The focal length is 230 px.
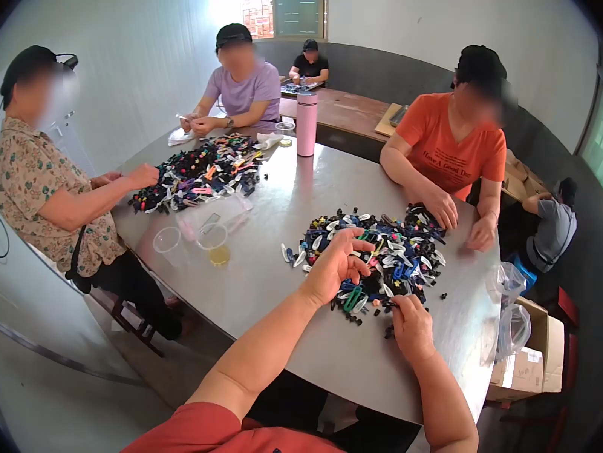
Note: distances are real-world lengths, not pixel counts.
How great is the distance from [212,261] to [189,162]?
0.402 metres

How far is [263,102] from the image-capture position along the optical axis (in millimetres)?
970

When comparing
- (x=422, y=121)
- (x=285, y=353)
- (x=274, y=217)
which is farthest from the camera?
(x=422, y=121)

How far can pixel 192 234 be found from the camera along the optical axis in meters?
0.542

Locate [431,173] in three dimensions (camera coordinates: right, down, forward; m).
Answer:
(0.480, -0.196, 0.745)

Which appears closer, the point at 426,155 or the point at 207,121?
the point at 426,155

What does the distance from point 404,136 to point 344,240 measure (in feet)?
1.848

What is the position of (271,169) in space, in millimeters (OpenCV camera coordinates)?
(-95, -185, 734)

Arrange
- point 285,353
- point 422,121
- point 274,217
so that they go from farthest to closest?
point 422,121 → point 274,217 → point 285,353

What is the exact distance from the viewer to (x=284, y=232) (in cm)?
56.0

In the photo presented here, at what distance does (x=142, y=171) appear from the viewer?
0.555 meters

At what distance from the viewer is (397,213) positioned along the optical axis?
24.16 inches

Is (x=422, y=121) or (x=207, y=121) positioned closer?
(x=422, y=121)

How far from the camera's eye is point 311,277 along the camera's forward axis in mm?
362

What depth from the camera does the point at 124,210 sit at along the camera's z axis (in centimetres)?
62.0

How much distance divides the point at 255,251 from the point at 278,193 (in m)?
0.212

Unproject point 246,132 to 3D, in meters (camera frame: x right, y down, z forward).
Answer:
(-0.236, -0.407, 0.932)

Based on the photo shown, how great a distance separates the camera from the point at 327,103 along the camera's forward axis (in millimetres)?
1848

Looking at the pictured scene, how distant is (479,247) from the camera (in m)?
0.462

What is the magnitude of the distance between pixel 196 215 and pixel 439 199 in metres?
0.661

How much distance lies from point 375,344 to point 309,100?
2.221ft

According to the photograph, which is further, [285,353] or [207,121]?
[207,121]

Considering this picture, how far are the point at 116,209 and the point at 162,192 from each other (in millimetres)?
209
